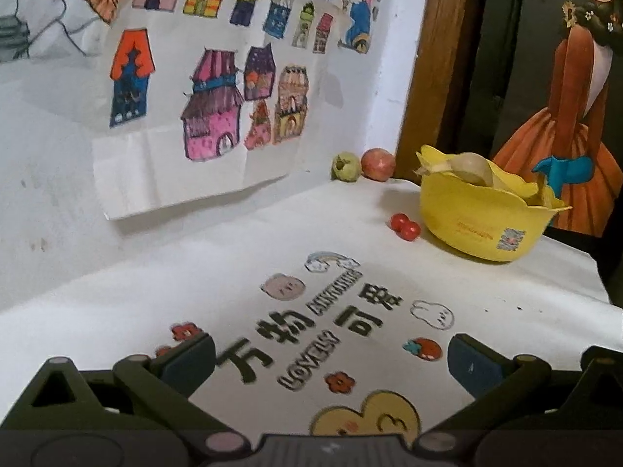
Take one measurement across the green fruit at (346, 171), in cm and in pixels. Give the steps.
Actual size ≈ 5.3 cm
Edge pixels: (346, 152), (346, 182)
Apparent size = 182 − 152 = 30 px
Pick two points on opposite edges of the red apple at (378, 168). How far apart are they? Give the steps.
Actual size ≈ 6.4 cm
Edge pixels: (378, 148), (378, 181)
Apparent size = 181 − 148 = 33 px
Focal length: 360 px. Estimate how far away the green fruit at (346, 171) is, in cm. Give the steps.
Distance from the camera = focal length × actual size ÷ apparent size = 360 × 5.3 ÷ 30 = 63.6 cm
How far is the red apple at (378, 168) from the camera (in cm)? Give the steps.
Distance from the camera = focal length × actual size ÷ apparent size = 360 × 6.4 ÷ 33 = 69.8 cm
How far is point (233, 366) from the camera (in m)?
0.215
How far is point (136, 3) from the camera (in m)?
0.203
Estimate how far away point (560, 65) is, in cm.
77.4
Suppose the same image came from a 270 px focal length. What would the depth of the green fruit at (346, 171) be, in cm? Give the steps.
Distance from the camera = focal length × actual size ÷ apparent size = 270 × 5.3 ÷ 30 = 47.7 cm
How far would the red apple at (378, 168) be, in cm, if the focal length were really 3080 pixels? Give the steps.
Distance from the camera = focal length × actual size ÷ apparent size = 3080 × 6.4 ÷ 33 = 597.3 cm
